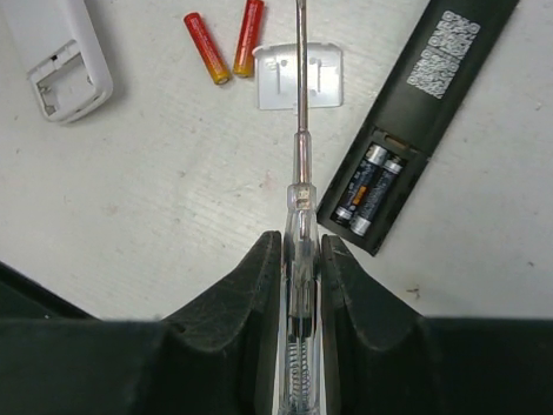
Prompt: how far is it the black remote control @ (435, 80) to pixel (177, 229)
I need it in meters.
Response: 0.168 m

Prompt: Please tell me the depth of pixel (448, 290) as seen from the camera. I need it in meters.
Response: 0.241 m

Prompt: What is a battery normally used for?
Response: It is used to supply electrical power to a device.

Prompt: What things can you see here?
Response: A screwdriver, batteries, a black remote, a white device and a white cover.

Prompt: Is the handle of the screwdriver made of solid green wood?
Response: No, the screwdriver's handle is clear and see-through.

